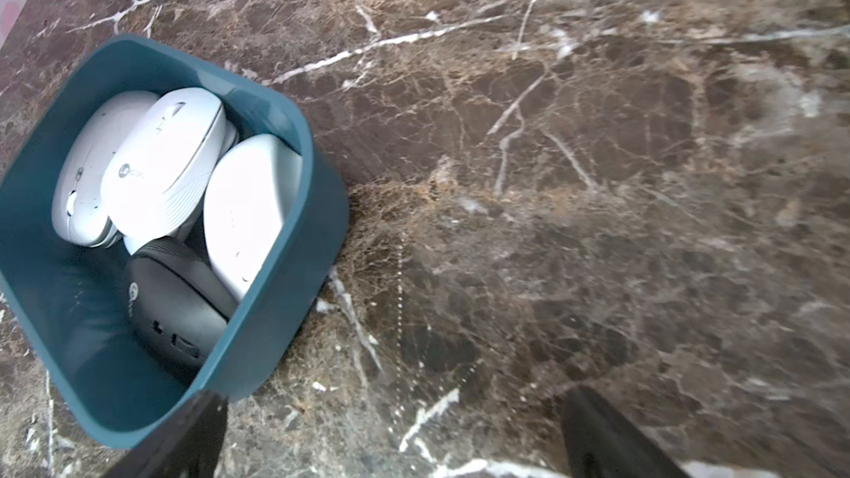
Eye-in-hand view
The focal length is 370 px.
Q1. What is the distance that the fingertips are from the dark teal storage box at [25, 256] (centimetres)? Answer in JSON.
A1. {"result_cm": 27.9}

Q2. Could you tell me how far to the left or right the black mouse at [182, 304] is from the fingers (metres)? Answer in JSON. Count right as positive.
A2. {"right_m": -0.111}

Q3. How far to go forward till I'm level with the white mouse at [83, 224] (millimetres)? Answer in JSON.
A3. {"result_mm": 146}

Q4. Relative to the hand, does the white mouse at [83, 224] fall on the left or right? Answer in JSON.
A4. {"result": "left"}

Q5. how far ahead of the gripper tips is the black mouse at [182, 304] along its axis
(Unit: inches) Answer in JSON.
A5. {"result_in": 3.5}

